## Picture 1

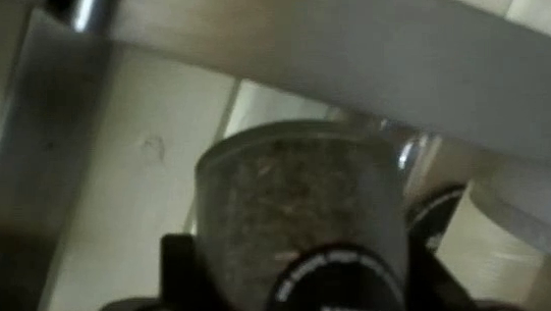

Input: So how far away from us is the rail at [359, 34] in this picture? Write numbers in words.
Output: five inches
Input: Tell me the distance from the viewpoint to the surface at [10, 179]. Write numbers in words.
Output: eight inches
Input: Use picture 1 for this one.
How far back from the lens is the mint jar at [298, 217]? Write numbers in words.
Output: six inches
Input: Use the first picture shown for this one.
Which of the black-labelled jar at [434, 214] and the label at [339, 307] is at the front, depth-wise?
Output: the label
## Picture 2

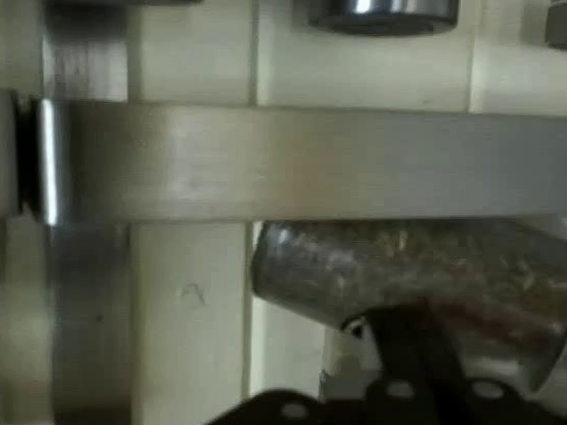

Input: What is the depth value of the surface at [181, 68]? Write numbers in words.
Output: nine inches
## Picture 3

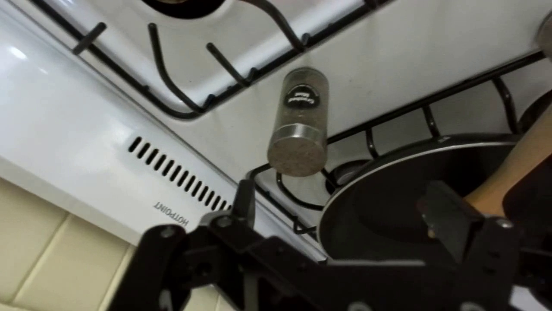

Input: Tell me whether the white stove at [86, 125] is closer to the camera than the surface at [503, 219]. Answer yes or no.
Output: no
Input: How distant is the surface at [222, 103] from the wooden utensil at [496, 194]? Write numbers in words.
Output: ten inches
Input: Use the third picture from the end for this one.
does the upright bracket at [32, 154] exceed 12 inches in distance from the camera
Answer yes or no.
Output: no
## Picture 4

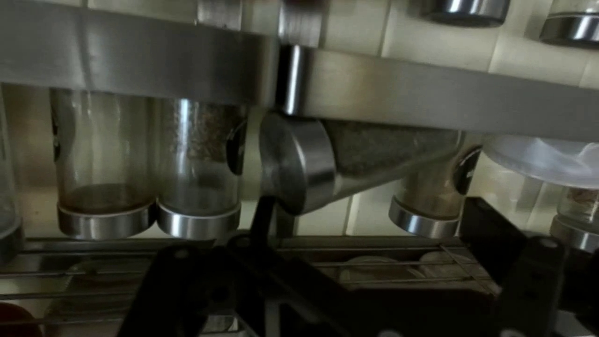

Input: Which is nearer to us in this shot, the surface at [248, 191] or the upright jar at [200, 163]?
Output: the upright jar at [200, 163]
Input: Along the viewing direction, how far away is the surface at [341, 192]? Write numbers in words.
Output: six inches
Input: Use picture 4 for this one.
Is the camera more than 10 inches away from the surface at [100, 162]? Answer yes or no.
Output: no
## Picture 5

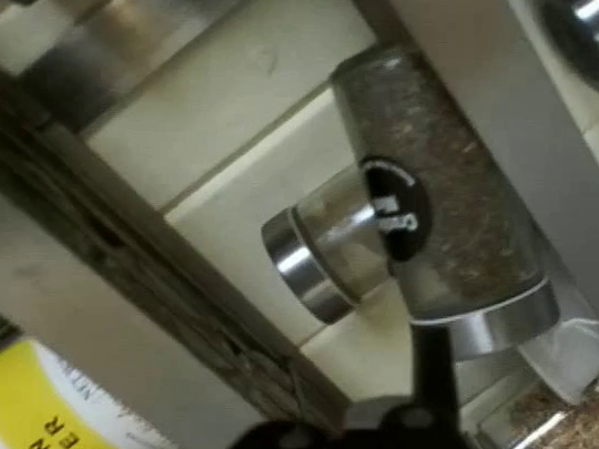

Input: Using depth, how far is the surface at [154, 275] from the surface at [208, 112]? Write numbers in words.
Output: two inches
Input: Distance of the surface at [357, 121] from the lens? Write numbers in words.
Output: nine inches
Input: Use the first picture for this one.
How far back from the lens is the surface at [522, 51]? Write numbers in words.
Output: six inches
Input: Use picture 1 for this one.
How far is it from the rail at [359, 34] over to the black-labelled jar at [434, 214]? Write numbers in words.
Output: three inches
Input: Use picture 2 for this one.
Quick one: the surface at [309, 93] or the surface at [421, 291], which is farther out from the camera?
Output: the surface at [309, 93]
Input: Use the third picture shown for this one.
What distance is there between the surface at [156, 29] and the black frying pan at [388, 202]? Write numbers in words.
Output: twelve inches
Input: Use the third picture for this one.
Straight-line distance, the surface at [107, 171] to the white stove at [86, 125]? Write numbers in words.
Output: two inches
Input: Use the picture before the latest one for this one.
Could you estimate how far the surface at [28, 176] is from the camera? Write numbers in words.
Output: seven inches
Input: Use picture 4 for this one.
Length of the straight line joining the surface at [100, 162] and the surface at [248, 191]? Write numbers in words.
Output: three inches
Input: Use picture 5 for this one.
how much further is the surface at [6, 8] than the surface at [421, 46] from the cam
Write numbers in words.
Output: two inches
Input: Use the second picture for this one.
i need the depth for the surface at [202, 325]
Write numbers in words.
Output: ten inches
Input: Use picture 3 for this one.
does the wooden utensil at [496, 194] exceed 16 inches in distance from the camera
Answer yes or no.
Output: no
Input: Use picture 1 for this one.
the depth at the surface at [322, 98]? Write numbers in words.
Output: five inches
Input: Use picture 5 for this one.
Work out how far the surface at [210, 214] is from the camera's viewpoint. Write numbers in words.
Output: twelve inches
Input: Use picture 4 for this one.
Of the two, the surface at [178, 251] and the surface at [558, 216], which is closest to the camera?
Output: the surface at [178, 251]
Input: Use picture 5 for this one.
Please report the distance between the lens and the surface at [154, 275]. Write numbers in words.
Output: eleven inches
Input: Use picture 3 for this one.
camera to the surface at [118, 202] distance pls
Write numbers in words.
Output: twelve inches
